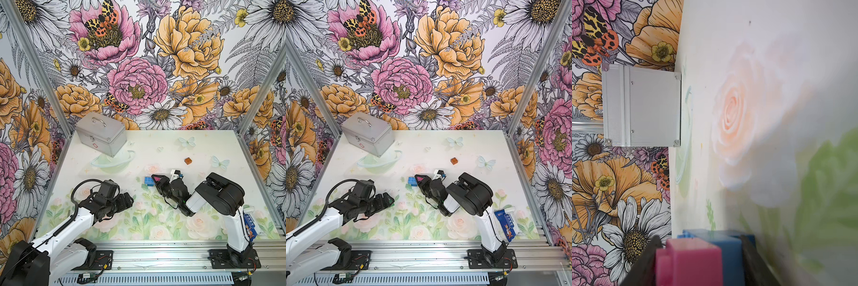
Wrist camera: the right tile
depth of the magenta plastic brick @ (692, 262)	65 mm
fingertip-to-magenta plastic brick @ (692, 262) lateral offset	3 mm to the left
